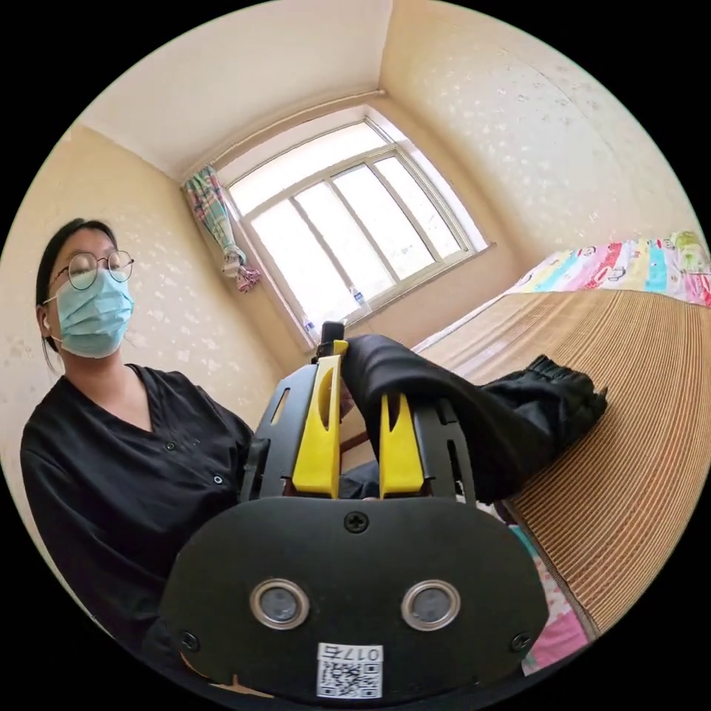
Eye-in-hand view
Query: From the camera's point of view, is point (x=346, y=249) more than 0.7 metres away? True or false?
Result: True.
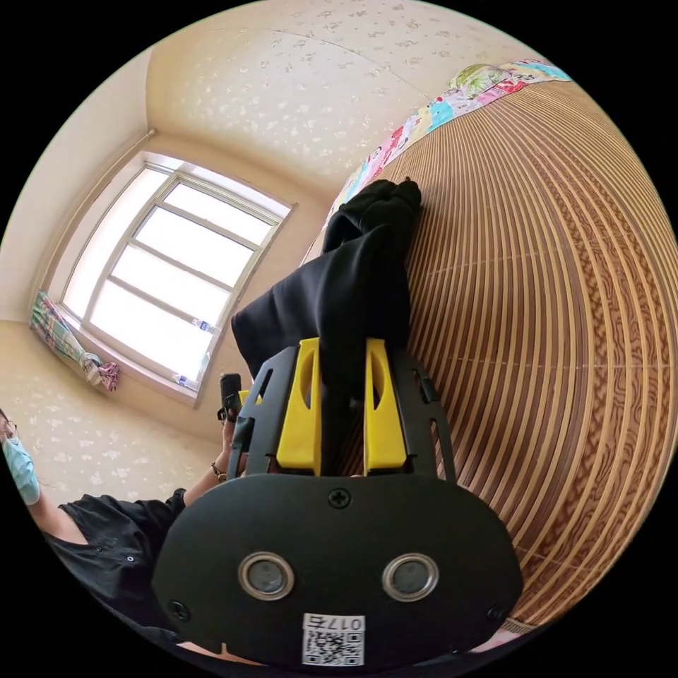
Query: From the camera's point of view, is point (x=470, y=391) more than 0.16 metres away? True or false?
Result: False.
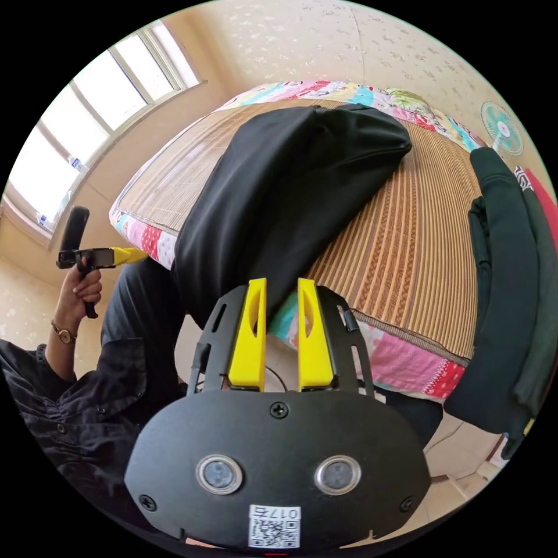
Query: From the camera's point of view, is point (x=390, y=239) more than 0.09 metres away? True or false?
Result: True.
